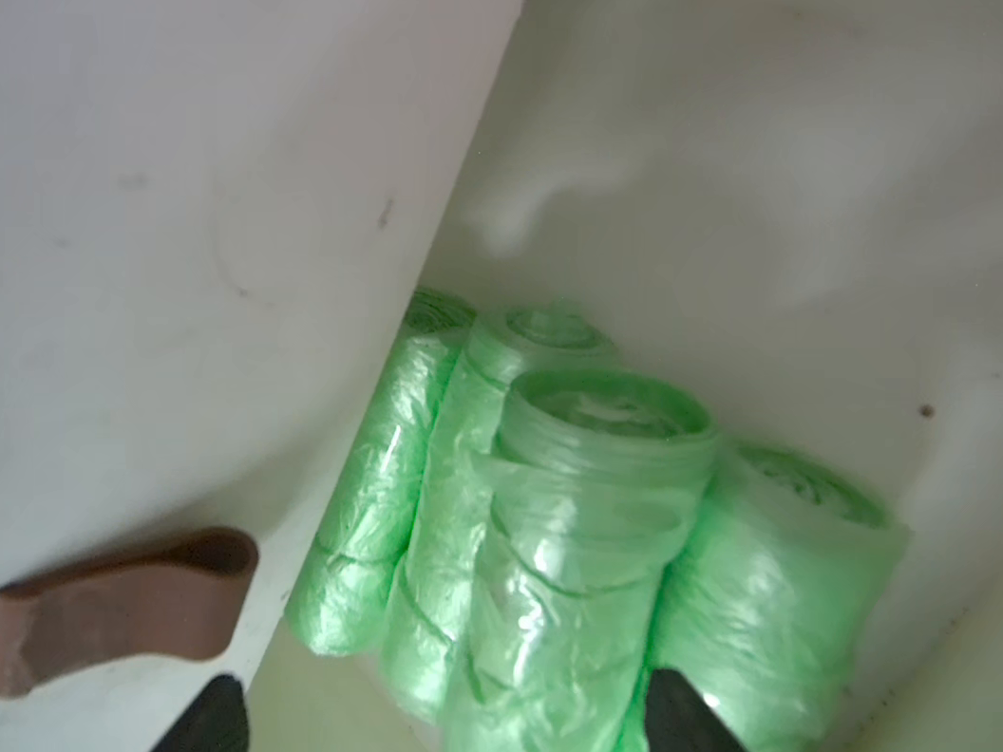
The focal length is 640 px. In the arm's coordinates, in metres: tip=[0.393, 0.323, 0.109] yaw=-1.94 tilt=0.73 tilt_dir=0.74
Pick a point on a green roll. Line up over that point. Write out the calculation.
Green roll: at (387, 478)
Spot straight below the gripper: (544, 612)
Offset right in the picture ≈ -0.049 m
Offset up in the picture ≈ 0.009 m
Picture right, in the arm's axes = (cos(yaw), sin(yaw)) = (cos(-1.94), sin(-1.94)) = (-0.361, -0.933)
Picture up, in the arm's axes = (-sin(yaw), cos(yaw)) = (0.933, -0.361)
Move = offset right × picture right + offset up × picture up = -0.049 × (-0.361, -0.933) + 0.009 × (0.933, -0.361) = (0.026, 0.042) m
Target = tip + move = (0.393, 0.323) + (0.026, 0.042) = (0.419, 0.365) m
Distance to move = √(0.026² + 0.042²) = 0.049 m
Lined up already (within 0.02 m)? 0.049 ≥ 0.02, so no
